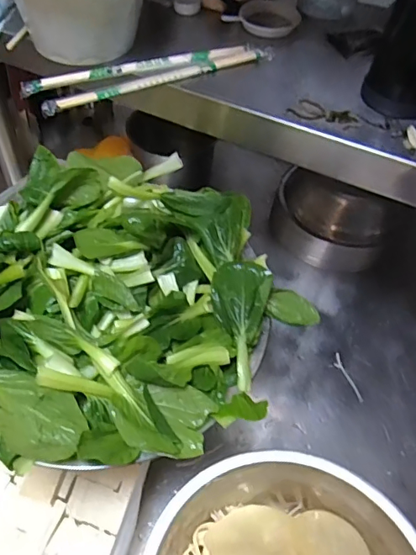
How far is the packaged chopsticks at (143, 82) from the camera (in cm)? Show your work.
Endpoints: (41, 109), (269, 52)
Physical span ≈ 24.0 cm
Span in the image = √((269 - 41)² + (109 - 52)²) = 235 px
Focal length ≈ 490 px
Distance = focal length · physical span / span in the image = 490 · 24.0 / 235 = 50.0 cm
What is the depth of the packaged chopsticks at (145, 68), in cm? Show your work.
Endpoints: (20, 90), (247, 45)
Physical span ≈ 24.2 cm
Span in the image = √((247 - 20)² + (90 - 45)²) = 231 px
Distance = focal length · physical span / span in the image = 490 · 24.2 / 231 = 51.3 cm
